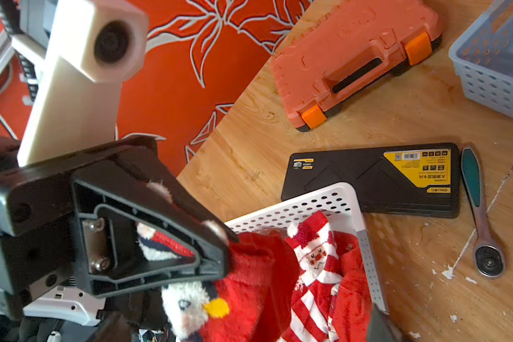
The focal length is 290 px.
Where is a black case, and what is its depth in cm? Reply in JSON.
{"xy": [371, 180], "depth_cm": 41.1}
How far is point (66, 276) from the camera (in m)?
0.153
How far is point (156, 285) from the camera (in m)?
0.146
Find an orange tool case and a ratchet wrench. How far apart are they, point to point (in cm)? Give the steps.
Orange tool case: at (352, 48), depth ≈ 50.0 cm
Ratchet wrench: at (480, 217), depth ≈ 32.9 cm
Gap in the image plane ≈ 26.1 cm
Depth gap = 50.0 - 32.9 = 17.1 cm
Distance = sqrt(gap in the image plane^2 + depth gap^2) = sqrt(26.1^2 + 17.1^2) = 31.2 cm
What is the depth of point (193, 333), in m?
0.149
